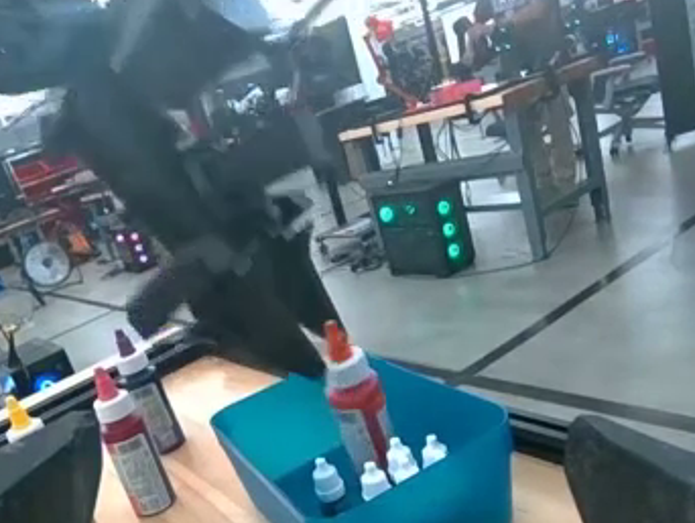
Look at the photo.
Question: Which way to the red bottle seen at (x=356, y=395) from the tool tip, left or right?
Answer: Easy: right.

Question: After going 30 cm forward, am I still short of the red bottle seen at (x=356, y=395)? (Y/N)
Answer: N

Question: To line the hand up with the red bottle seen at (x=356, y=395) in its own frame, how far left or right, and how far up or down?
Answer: Go 3.7 cm to the right and 10.0 cm down.

